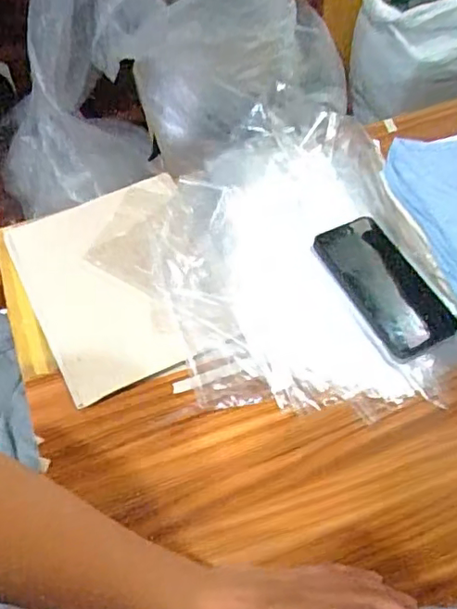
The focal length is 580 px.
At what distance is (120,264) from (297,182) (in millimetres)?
228

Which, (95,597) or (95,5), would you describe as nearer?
(95,597)

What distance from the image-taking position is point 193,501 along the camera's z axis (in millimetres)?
506

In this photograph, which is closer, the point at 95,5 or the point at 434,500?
the point at 434,500

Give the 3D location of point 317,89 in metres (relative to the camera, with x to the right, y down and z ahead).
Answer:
(0.212, -0.507, 1.399)

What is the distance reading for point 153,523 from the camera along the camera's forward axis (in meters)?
0.497

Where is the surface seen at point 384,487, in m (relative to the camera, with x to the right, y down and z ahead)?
(0.139, 0.163, 0.503)

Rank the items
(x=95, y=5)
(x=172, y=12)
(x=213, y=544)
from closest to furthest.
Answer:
(x=213, y=544), (x=172, y=12), (x=95, y=5)

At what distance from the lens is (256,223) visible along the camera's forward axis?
677 mm

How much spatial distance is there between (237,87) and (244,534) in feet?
3.822

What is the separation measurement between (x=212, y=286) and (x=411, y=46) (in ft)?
3.161

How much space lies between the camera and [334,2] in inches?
59.99

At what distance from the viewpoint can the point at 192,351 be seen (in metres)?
0.589

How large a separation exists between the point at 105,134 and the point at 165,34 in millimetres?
455

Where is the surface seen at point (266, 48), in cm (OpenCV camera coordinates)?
(8.1, -54.1, 126.0)

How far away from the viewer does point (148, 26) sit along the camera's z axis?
1311 millimetres

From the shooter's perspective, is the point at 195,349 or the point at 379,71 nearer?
the point at 195,349

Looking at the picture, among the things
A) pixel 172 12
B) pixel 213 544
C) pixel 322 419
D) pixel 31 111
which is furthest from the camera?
pixel 31 111

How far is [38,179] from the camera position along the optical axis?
1800 millimetres

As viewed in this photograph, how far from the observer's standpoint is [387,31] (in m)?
1.295

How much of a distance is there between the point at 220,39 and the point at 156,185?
24.75 inches

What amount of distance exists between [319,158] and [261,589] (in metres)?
0.504

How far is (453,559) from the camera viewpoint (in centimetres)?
46.4
